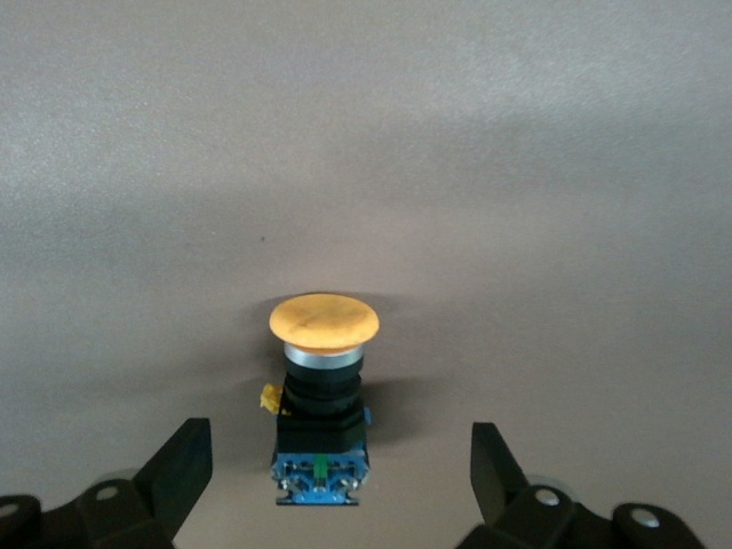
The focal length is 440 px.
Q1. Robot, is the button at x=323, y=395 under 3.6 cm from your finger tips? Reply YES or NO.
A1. YES

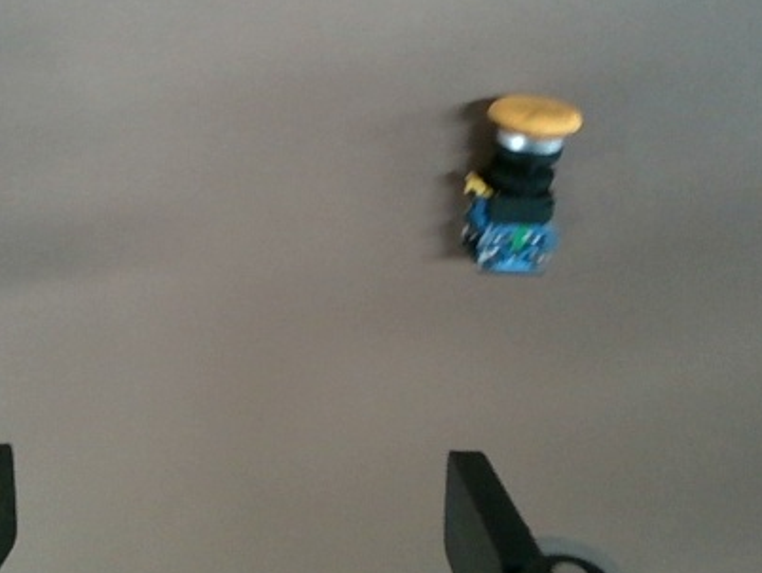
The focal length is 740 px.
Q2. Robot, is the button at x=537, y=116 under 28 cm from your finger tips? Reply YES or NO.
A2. YES

